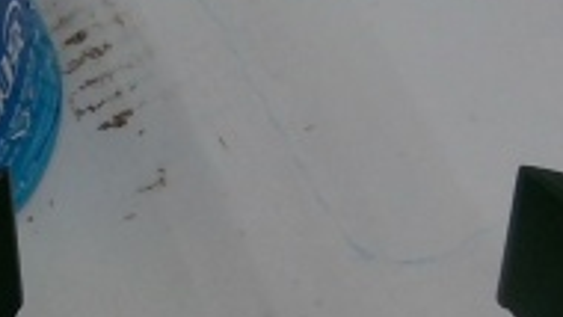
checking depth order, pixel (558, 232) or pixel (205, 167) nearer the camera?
pixel (558, 232)

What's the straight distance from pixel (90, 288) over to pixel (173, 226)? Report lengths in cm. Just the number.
4.2

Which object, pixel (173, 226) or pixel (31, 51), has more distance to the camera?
pixel (173, 226)

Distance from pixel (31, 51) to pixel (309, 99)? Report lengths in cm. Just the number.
12.5

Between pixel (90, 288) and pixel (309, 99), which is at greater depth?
pixel (309, 99)

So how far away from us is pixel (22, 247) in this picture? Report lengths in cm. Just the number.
25.4

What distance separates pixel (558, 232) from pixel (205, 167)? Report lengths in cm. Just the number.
19.5

